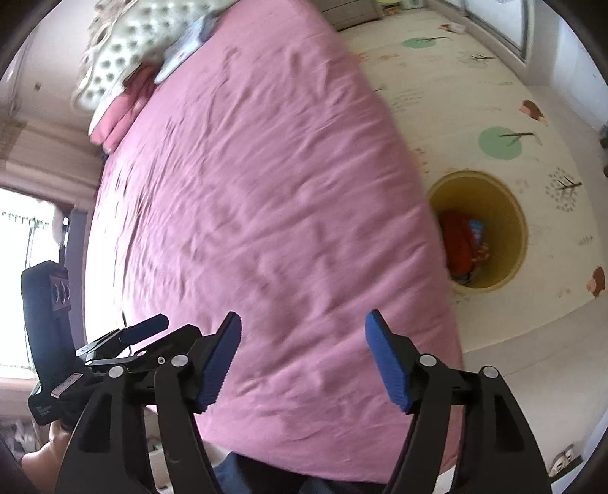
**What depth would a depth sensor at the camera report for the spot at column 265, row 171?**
0.368 meters

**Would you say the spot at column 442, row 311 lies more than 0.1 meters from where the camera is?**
yes

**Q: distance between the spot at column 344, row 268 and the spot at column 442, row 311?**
0.130 meters

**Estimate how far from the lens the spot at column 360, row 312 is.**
0.260 meters

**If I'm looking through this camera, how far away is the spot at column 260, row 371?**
0.305 meters

